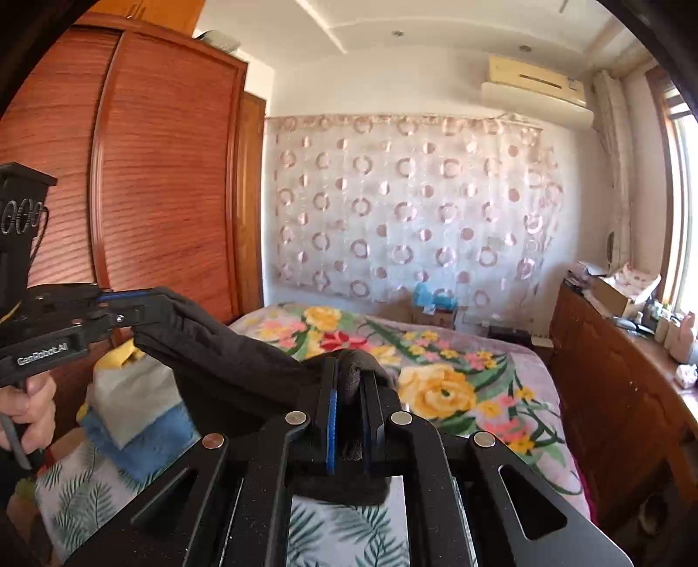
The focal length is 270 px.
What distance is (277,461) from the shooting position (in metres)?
0.060

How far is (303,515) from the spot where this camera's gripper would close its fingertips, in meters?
0.275

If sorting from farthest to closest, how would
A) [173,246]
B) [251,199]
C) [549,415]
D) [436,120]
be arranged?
[251,199] → [436,120] → [173,246] → [549,415]

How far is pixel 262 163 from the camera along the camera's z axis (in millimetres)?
2021

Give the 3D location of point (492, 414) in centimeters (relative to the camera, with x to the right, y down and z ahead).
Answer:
(47.9, 37.0, 75.2)

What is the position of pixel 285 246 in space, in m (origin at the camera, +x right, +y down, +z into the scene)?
(-0.499, -0.452, 2.190)

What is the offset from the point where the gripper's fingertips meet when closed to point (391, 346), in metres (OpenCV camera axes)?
(0.188, 0.155, 1.013)

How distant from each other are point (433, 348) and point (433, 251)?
0.897 m

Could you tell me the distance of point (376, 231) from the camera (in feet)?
6.215

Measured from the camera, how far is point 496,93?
116.4 centimetres

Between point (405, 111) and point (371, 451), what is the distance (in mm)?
2054

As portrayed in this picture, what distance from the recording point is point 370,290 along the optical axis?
6.722 feet

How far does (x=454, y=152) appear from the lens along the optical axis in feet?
5.006

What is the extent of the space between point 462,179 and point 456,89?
0.700 metres

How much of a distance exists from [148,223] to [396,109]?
5.613 ft

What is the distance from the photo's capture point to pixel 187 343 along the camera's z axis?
0.488ft

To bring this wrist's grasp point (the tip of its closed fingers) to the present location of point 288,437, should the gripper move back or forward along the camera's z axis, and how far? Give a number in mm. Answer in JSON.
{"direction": "back", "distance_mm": 59}

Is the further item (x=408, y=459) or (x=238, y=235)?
(x=238, y=235)

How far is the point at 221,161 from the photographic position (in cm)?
102.3

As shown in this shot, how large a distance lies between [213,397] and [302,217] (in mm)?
2053

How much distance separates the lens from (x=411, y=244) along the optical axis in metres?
1.841

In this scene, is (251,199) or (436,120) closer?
(436,120)

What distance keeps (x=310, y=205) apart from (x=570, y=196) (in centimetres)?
193.2

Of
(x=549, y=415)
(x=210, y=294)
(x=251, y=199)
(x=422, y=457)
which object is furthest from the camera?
(x=251, y=199)

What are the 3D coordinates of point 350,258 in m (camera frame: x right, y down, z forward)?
(0.035, -0.317, 2.025)

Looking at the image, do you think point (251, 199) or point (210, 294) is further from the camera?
point (251, 199)

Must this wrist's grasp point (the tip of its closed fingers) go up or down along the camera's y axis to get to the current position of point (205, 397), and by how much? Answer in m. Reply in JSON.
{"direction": "down", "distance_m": 0.024}
